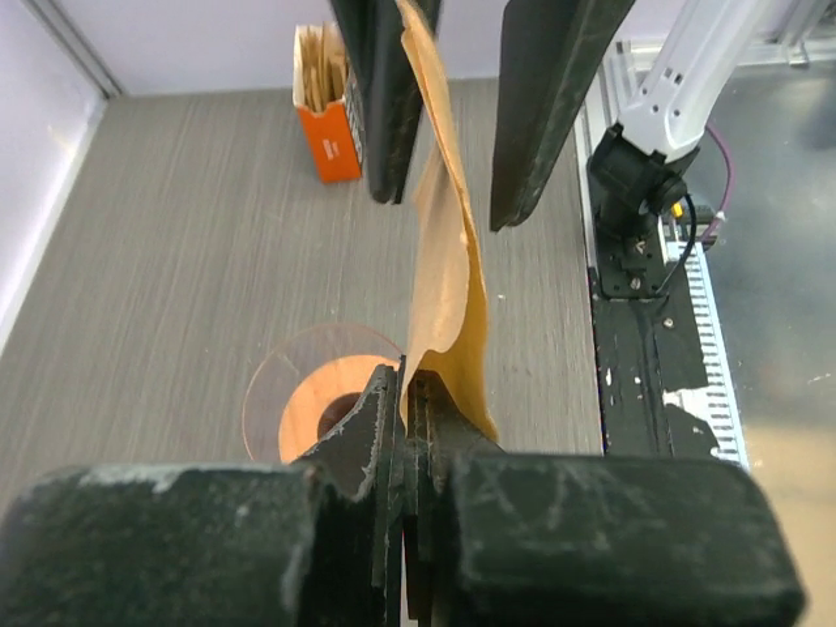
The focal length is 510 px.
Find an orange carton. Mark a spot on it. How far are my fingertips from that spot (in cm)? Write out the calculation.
Where the fingertips would meet: pixel (407, 379), depth ≈ 14.9 cm
Orange carton: pixel (327, 98), depth ≈ 59.4 cm
Forward = object depth - fingertip depth = 59.4 - 14.9 = 44.5 cm
Right of the fingertips ≈ -10.4 cm
Down from the fingertips ≈ -27.1 cm
Distance = √(forward² + right² + down²) = √(44.5² + (-10.4)² + (-27.1)²) = 53.1 cm
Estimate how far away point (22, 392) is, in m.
0.597
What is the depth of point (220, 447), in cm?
54.1
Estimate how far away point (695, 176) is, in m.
0.618
